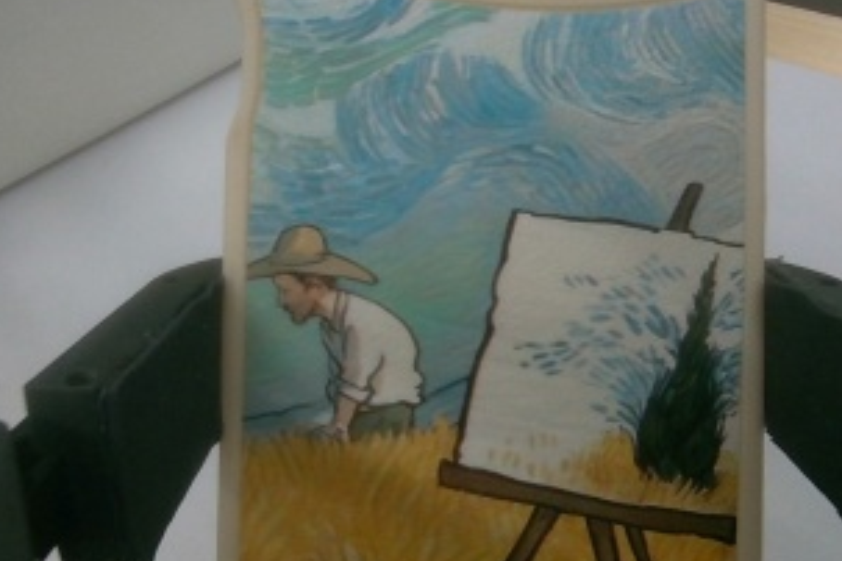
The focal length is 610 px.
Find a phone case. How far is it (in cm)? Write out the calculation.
Position in the image: (496, 229)
Opposite edges: (225, 241), (758, 244)
Apparent size = sqrt((758 - 225)**2 + (244 - 241)**2) = 533 px
Physical size ~ 7.0 cm
Distance from the camera = focal length * physical size / apparent size = 610 * 7.0 / 533 = 8.0 cm
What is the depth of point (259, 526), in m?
0.08
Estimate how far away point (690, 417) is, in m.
0.07
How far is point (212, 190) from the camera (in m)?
0.30
